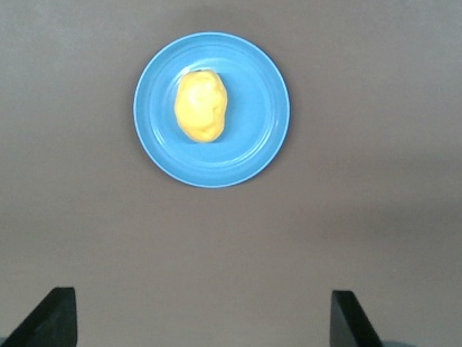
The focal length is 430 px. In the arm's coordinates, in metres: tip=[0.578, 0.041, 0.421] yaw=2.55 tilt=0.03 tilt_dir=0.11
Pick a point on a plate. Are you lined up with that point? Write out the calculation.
Plate: pixel (250, 142)
Going straight down, the gripper lands at: (232, 144)
Gap right in the image ≈ 0.025 m
Gap up in the image ≈ 0.002 m
Image right, in the arm's axes = (cos(yaw), sin(yaw)) = (cos(2.55), sin(2.55)) = (-0.830, 0.558)
Image up, in the arm's axes = (-sin(yaw), cos(yaw)) = (-0.558, -0.830)
Move = gap right × image right + gap up × image up = 0.025 × (-0.830, 0.558) + 0.002 × (-0.558, -0.830) = (-0.022, 0.012) m
New position = tip + move = (0.578, 0.041) + (-0.022, 0.012) = (0.556, 0.053) m
Length of the move = √((-0.022)² + 0.012²) = 0.025 m
Lined up (within 0.02 m)? 0.025 ≥ 0.02, so no
